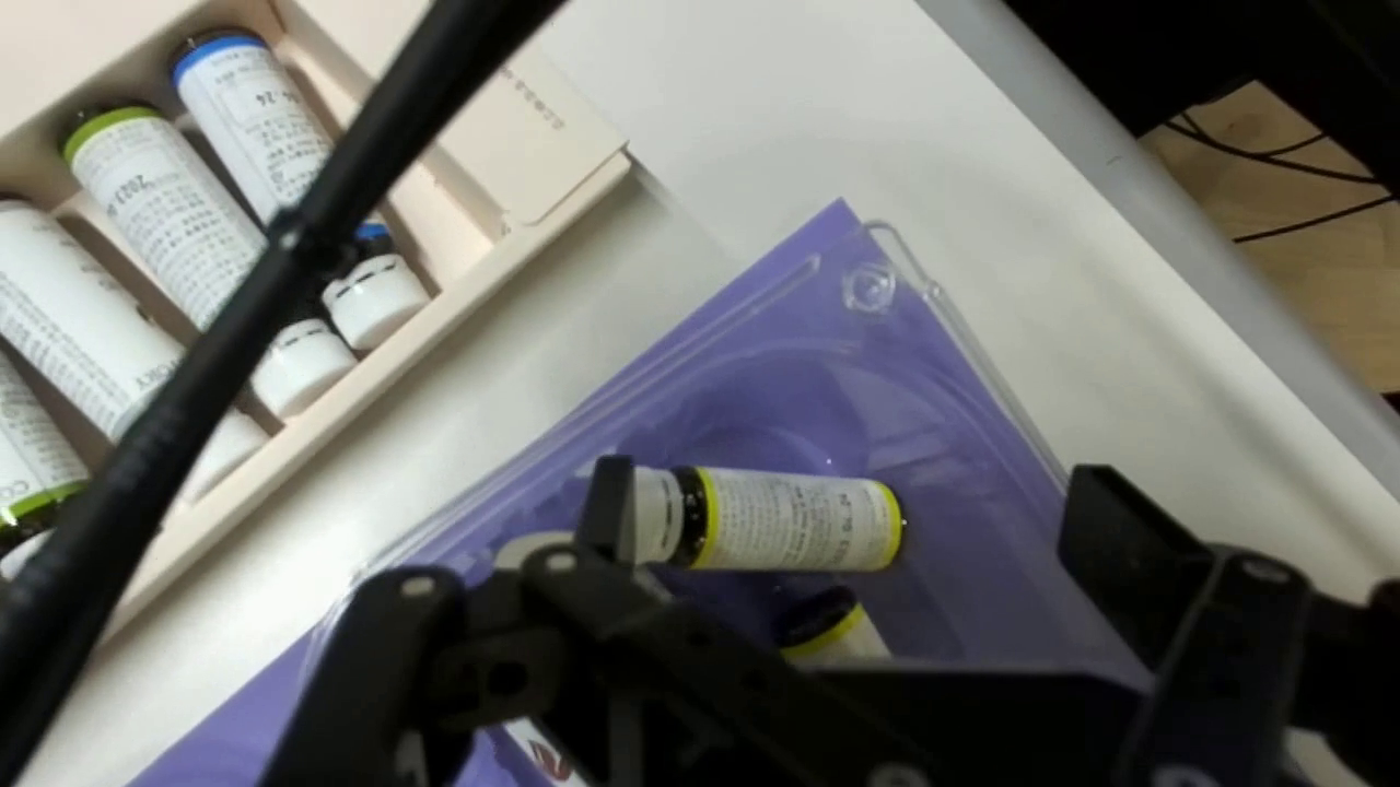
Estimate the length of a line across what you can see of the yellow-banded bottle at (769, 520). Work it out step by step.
Real size ≈ 2.3 cm
Edge pixels: (768, 571), (770, 473)
Size in the image = sqrt((770 - 768)^2 + (571 - 473)^2) = 98 px
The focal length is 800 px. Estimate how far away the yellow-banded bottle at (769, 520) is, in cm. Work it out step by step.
Distance = focal length * real size / size in the image = 800 * 2.3 / 98 = 18.8 cm
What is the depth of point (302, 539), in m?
0.198
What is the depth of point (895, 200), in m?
0.243
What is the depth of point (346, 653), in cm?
9.4
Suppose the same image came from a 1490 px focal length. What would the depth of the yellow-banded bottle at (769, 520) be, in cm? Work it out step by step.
Distance = focal length * real size / size in the image = 1490 * 2.3 / 98 = 35.0 cm
